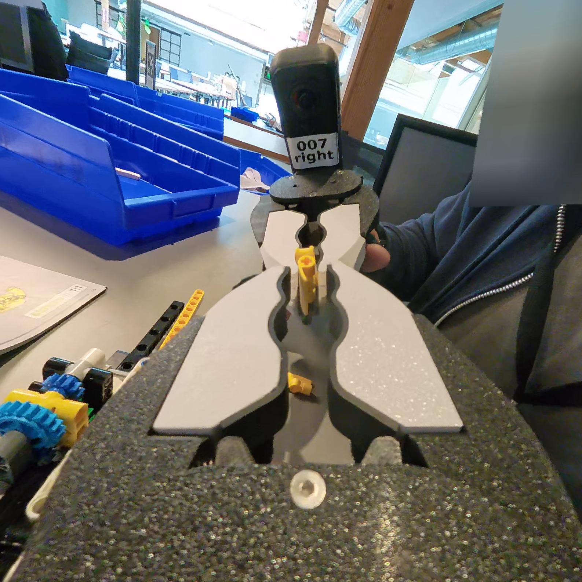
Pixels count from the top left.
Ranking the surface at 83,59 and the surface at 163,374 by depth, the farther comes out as the surface at 83,59.
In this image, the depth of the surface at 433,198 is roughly 0.73 m.
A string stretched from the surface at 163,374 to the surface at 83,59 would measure 2.43 m.
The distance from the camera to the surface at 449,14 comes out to 3.09 m.
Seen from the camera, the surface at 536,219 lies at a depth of 0.23 m.
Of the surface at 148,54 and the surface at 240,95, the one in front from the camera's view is the surface at 148,54.
